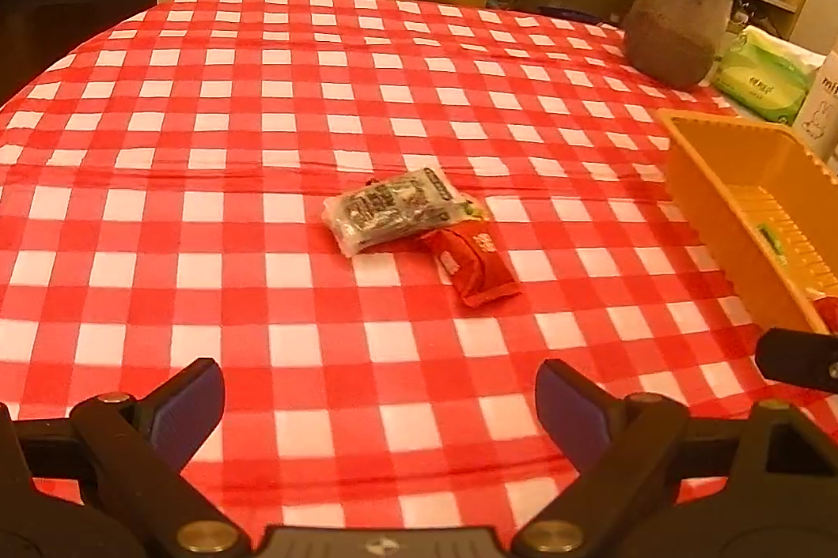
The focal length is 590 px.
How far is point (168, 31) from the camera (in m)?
0.578
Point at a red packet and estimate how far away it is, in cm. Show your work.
Pixel: (468, 254)
Opposite edges: (451, 226), (488, 301)
Span in pixels = sqrt((488 - 451)^2 + (301 - 226)^2) = 84 px
Physical span ≈ 5.3 cm
Distance = focal length * physical span / span in pixels = 590 * 5.3 / 84 = 37.2 cm
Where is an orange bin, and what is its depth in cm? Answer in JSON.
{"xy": [737, 175], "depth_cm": 51.9}
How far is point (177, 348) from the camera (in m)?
0.307
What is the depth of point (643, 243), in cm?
43.4
